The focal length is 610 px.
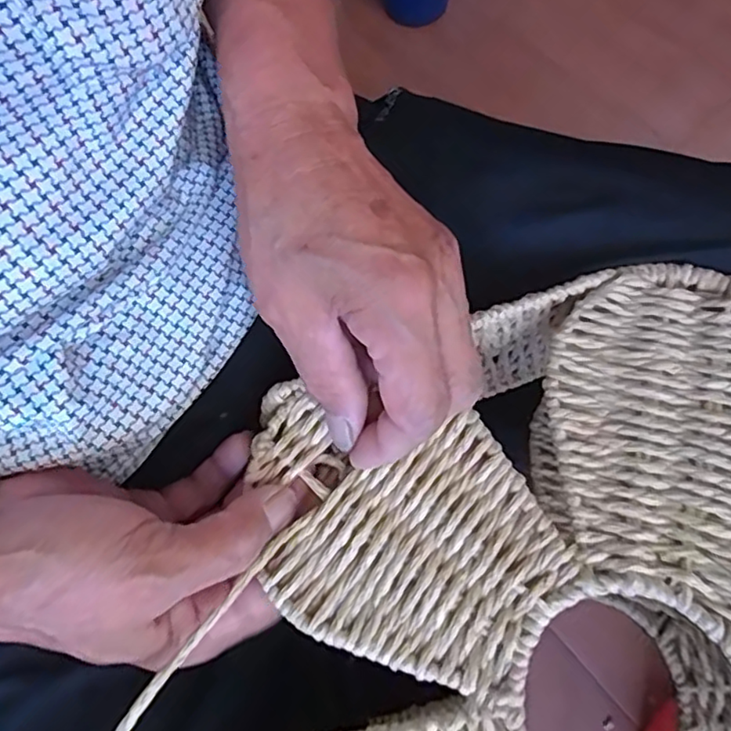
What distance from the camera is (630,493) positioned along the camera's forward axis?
265 mm

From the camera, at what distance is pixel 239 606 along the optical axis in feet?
0.91

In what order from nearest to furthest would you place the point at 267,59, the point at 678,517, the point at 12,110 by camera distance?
1. the point at 12,110
2. the point at 267,59
3. the point at 678,517

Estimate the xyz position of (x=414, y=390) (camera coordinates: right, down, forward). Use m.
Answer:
(0.018, 0.008, 0.229)

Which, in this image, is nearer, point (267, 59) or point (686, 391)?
point (267, 59)

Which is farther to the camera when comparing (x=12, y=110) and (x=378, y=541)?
(x=378, y=541)

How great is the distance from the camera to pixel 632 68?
92.6 centimetres

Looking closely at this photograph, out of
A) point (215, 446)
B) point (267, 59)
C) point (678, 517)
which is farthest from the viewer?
point (215, 446)

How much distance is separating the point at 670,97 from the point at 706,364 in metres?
0.84

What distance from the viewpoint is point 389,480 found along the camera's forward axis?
0.922 ft

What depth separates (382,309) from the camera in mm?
217

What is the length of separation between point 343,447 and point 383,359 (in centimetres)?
6.2

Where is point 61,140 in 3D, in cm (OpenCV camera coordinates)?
(-11.3, -8.4, 21.5)

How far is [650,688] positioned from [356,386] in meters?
0.60

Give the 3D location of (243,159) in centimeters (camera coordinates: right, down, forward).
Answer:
(-4.9, -8.3, 23.4)

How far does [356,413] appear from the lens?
10.35 inches

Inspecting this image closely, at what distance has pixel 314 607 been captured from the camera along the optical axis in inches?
10.69

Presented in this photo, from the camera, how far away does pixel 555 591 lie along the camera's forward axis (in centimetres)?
26.0

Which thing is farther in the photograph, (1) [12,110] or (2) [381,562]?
(2) [381,562]

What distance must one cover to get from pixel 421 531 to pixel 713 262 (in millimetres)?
186

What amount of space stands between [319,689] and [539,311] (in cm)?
20.0

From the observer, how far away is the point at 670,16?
930 millimetres

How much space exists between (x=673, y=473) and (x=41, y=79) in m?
0.28
